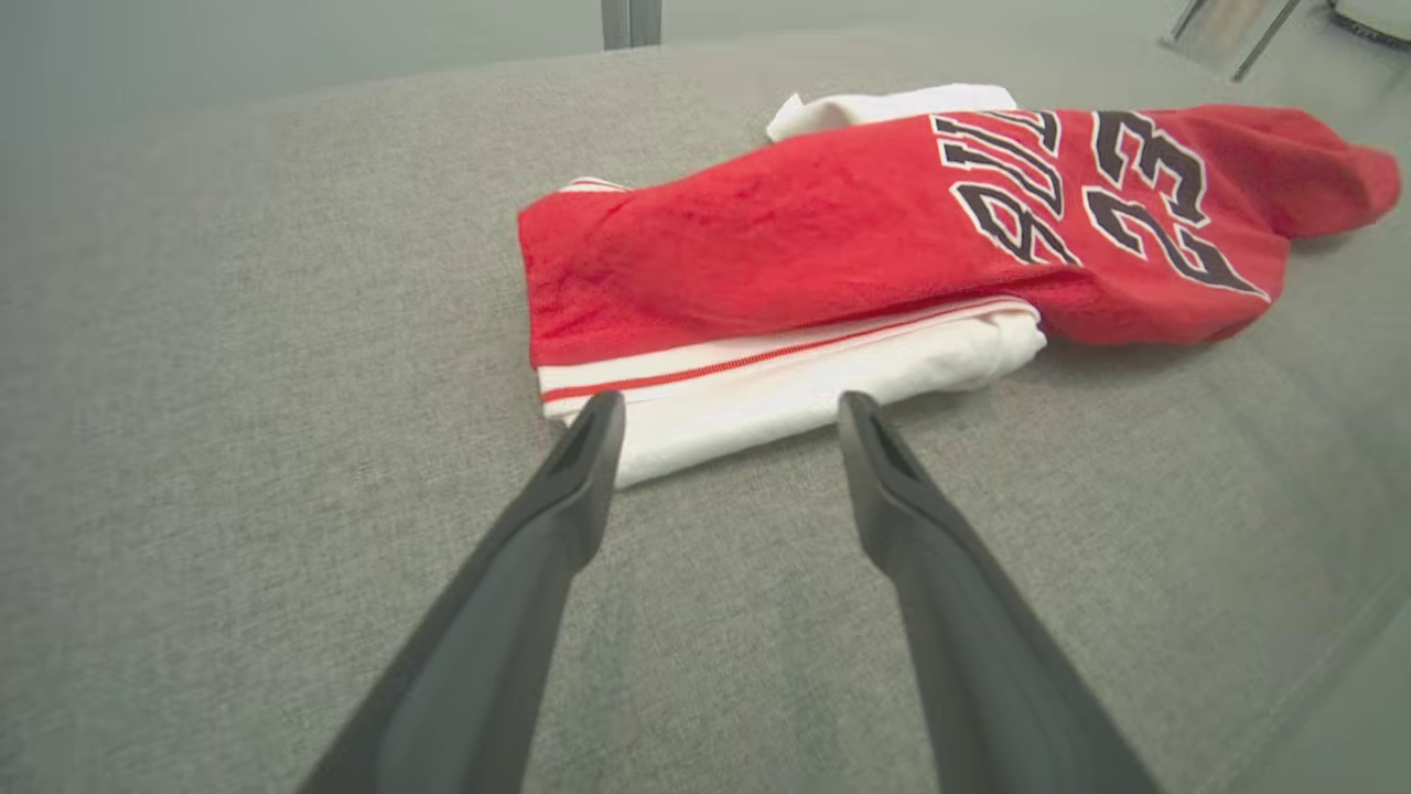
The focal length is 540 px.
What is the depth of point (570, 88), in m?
0.311
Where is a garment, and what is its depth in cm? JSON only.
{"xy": [1115, 216], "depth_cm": 21.5}
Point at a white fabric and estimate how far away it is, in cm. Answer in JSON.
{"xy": [840, 111], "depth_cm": 22.0}
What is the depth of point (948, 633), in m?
0.064
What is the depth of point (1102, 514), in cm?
17.7
